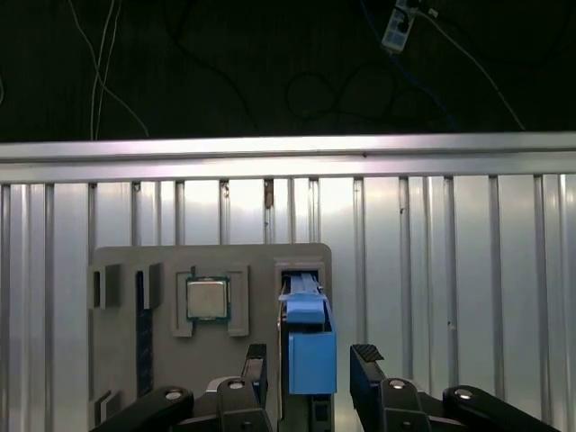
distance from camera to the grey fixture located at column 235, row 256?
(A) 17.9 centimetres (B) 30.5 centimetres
B
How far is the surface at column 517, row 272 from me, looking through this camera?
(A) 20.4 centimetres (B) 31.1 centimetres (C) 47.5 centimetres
B
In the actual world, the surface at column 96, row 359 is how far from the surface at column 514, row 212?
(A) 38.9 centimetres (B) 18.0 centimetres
A
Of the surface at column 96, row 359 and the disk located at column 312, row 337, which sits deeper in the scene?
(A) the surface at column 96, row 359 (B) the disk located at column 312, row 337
A
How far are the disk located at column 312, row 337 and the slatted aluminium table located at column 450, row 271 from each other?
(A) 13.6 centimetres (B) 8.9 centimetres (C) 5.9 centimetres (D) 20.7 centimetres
D
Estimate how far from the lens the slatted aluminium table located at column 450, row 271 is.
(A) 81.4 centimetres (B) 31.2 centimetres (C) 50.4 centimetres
B
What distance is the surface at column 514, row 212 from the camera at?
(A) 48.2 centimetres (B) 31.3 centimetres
B
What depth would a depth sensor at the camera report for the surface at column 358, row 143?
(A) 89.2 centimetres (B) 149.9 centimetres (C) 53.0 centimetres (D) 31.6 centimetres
D
